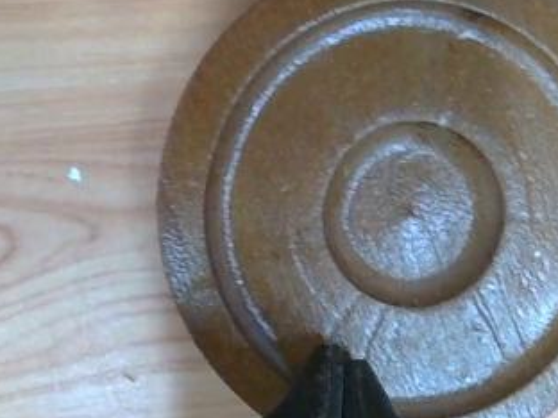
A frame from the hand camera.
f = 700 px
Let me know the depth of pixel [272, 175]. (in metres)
0.155 m
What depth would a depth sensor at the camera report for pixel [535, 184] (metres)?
0.153 m
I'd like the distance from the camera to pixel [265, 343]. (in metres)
0.151 m
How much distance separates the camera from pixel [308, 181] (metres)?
0.155 m
